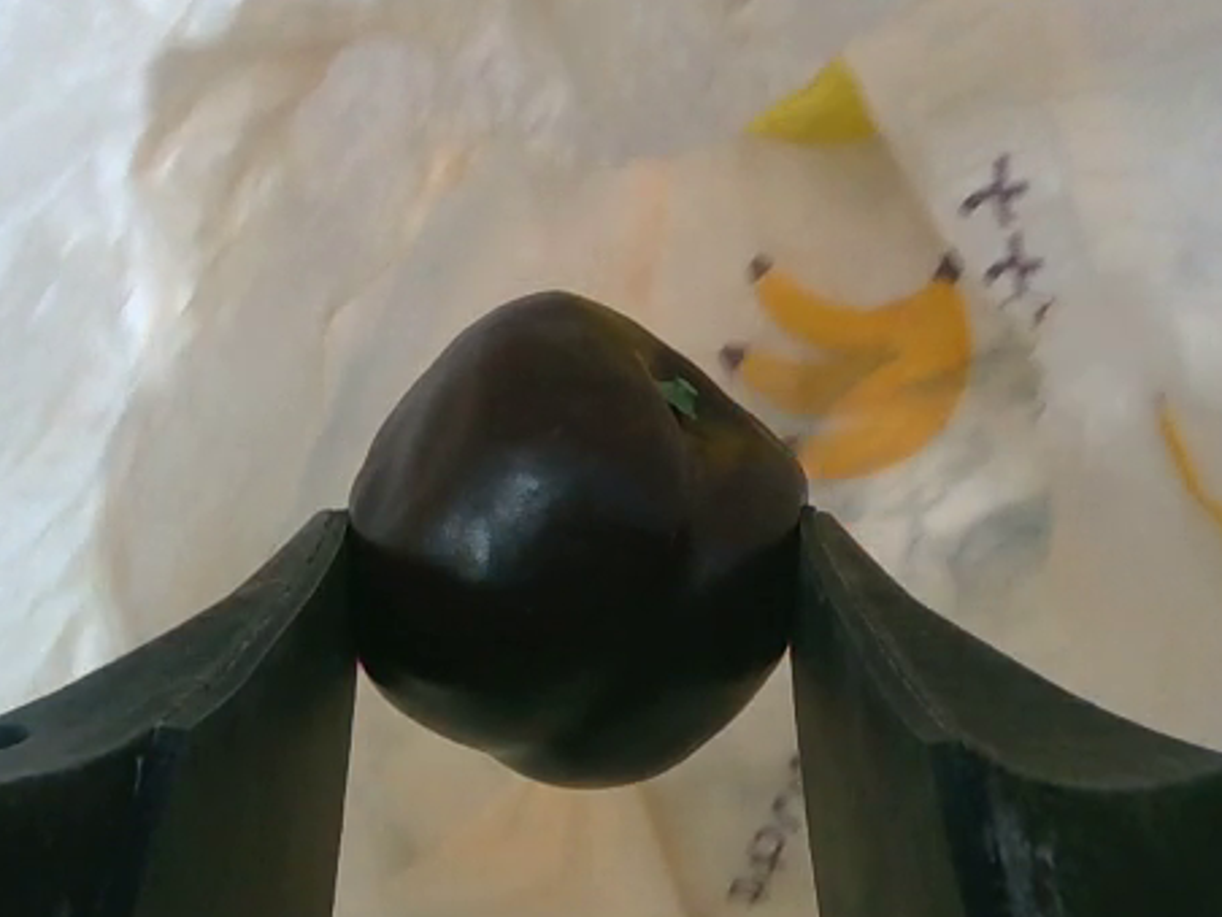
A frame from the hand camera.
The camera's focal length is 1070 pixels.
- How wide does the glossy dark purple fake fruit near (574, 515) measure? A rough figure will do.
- Looks like 6 cm.
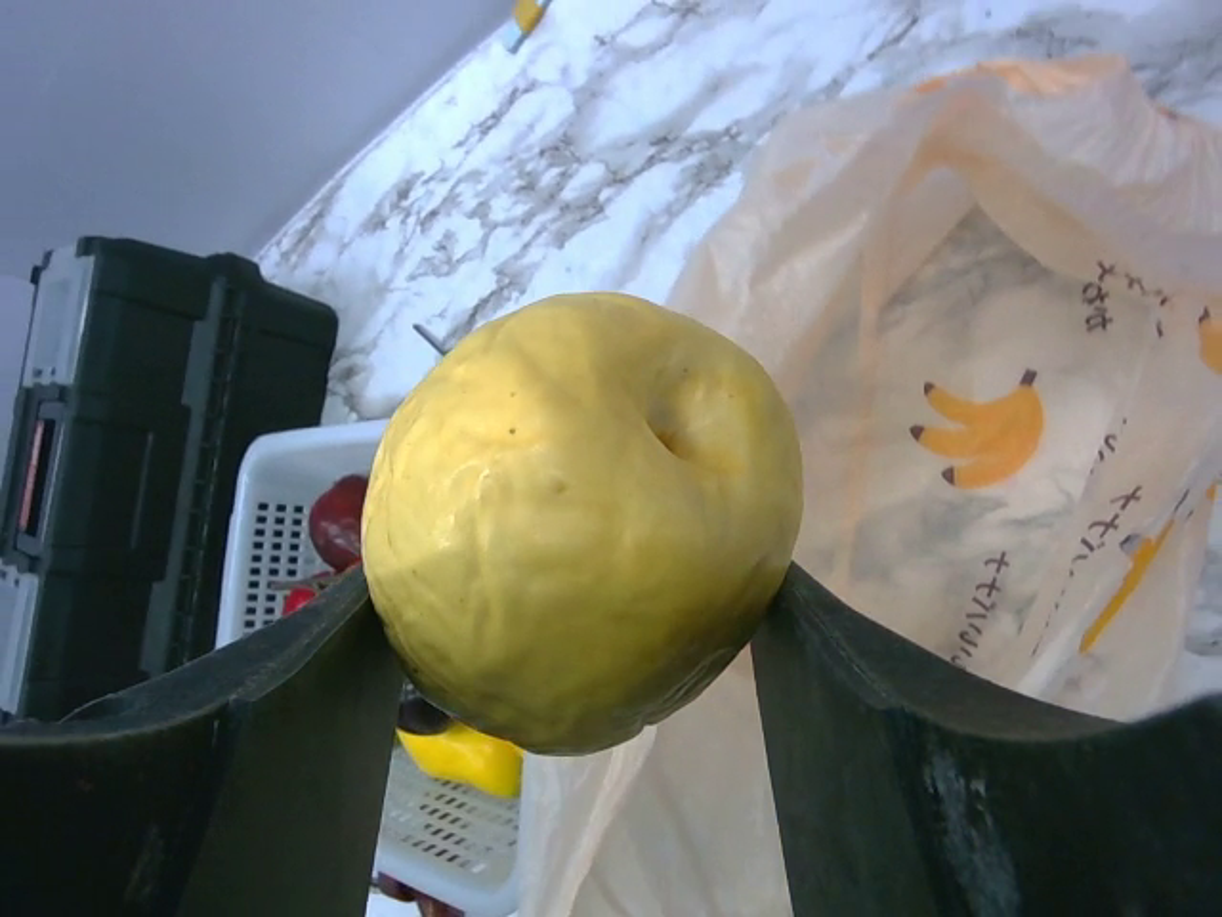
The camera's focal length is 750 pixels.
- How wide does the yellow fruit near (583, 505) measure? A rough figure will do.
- Looks like 6 cm.
